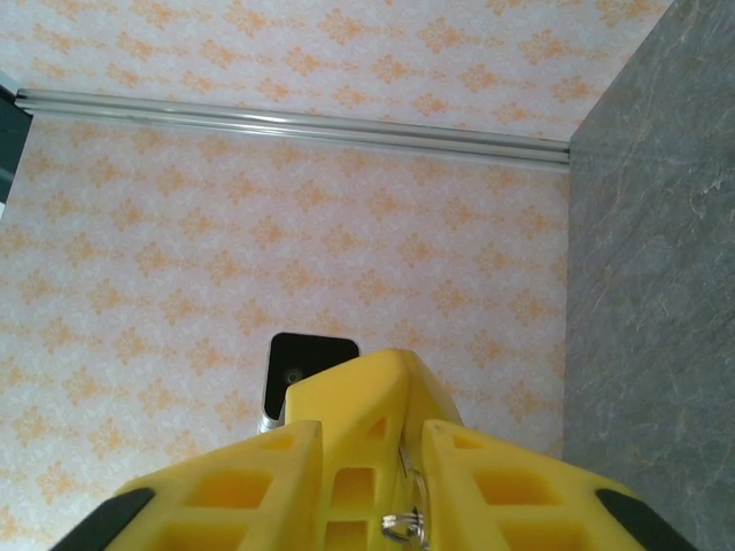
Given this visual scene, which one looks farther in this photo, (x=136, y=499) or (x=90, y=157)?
(x=90, y=157)

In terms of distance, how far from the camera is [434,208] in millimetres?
743

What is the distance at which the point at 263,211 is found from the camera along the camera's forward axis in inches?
29.63

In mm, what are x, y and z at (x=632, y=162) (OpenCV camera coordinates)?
(281, -118, 482)

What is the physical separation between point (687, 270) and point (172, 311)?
0.69 m

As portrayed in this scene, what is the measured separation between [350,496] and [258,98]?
730mm

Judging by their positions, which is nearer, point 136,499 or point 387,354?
point 136,499

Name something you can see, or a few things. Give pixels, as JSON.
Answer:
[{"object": "small metal ring", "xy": [402, 527]}]

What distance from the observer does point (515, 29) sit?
519mm

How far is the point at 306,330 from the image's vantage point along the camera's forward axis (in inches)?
27.87

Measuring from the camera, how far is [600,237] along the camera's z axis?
1.775ft

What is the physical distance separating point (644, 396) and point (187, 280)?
2.124 ft

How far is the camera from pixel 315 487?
0.288 ft

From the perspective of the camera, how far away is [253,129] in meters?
0.77

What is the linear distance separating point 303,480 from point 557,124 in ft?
2.39

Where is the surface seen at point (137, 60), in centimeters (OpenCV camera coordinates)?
(-35.4, -31.9, 67.0)

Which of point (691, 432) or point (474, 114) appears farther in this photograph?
point (474, 114)

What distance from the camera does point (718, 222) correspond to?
0.34m
